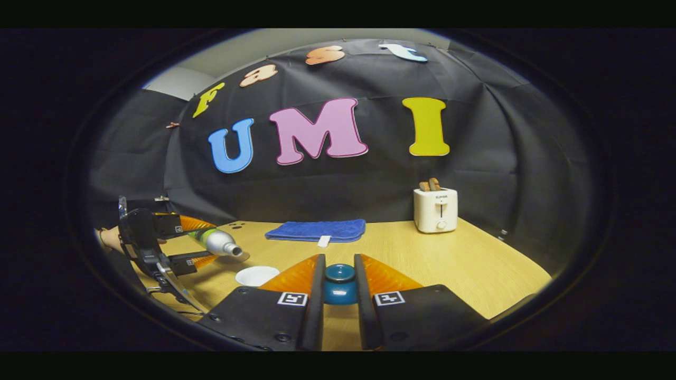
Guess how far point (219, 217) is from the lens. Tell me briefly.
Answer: Around 74.8 cm.
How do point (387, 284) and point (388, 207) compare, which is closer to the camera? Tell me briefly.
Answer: Closer: point (387, 284)
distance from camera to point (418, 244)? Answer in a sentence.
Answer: It's about 35.4 cm away.
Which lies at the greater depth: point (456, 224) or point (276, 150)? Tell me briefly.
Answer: Looks like point (276, 150).
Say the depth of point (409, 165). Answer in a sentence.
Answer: The depth is 47.5 cm.
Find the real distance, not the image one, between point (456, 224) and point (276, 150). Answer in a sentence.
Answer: That's roughly 66.7 cm.
